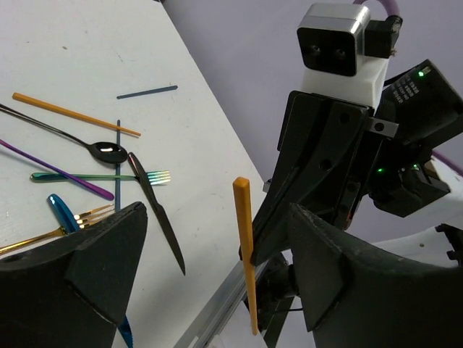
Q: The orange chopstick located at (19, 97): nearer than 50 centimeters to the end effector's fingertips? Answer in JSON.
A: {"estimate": true}
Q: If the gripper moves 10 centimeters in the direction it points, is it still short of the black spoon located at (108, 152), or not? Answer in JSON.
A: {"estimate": true}
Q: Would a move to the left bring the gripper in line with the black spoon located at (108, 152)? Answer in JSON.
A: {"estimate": true}
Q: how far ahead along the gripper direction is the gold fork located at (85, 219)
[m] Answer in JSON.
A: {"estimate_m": 0.108}
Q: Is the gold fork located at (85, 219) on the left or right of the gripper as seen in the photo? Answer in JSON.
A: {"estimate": "left"}
